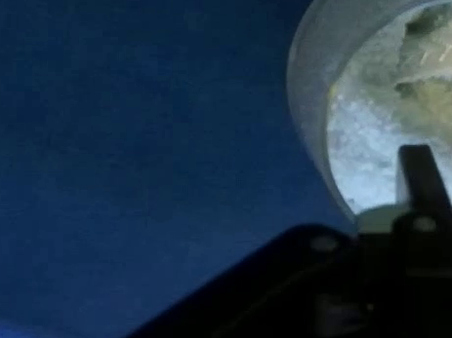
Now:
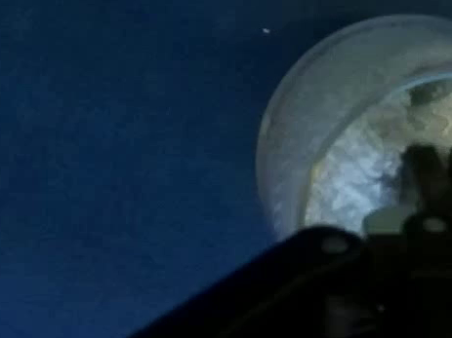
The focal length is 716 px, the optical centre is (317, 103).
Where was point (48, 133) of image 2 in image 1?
[101, 69]
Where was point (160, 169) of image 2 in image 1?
[202, 96]
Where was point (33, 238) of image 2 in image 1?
[95, 163]
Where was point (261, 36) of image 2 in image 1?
out of view
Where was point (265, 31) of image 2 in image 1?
out of view
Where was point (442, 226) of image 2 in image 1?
on the gripper
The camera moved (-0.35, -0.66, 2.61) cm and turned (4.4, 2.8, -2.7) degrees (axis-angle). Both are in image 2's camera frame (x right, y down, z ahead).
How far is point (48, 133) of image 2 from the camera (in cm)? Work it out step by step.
In image 1: (101, 69)
Lens distortion: small
Without the rotation = (101, 69) rotated by (-4.4, -2.8, 2.7) degrees = (63, 113)
Disparity in y = 113 − 133 = -20 px
Pixels from centre = 113 − 103 = 10 px
Depth = (focal length × move down − pixels from centre × move ahead) ÷ disparity = (716 × (-0.66) − 10 × 2.61) ÷ (-20) = (-472.56 − 26.1) ÷ (-20) = -498.66 ÷ (-20) = 24.9 cm
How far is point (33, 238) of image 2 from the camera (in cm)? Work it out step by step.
In image 1: (95, 163)
Lens distortion: small
Without the rotation = (95, 163) rotated by (-4.4, -2.8, 2.7) degrees = (50, 209)
Disparity in y = 209 − 238 = -29 px
Pixels from centre = 209 − 103 = 106 px
Depth = (focal length × move down − pixels from centre × move ahead) ÷ disparity = (716 × (-0.66) − 106 × 2.61) ÷ (-29) = (-472.56 − 276.66) ÷ (-29) = -749.22 ÷ (-29) = 25.8 cm
